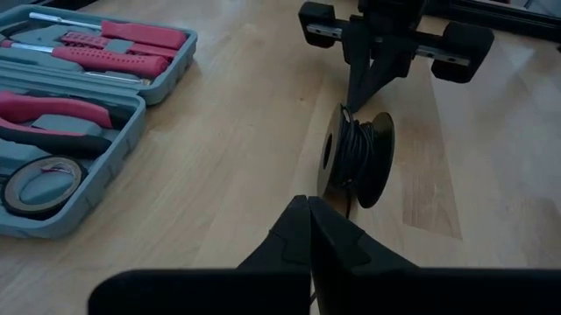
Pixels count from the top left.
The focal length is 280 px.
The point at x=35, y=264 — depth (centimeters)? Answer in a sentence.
That's 16.1 cm.
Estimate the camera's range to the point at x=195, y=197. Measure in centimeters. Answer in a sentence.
That's 20.3 cm.
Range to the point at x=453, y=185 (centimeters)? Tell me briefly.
Depth: 24.0 cm.
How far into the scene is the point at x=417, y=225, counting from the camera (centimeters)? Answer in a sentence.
The depth is 20.8 cm.
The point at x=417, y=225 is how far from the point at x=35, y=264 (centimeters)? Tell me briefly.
Around 24.6 cm.
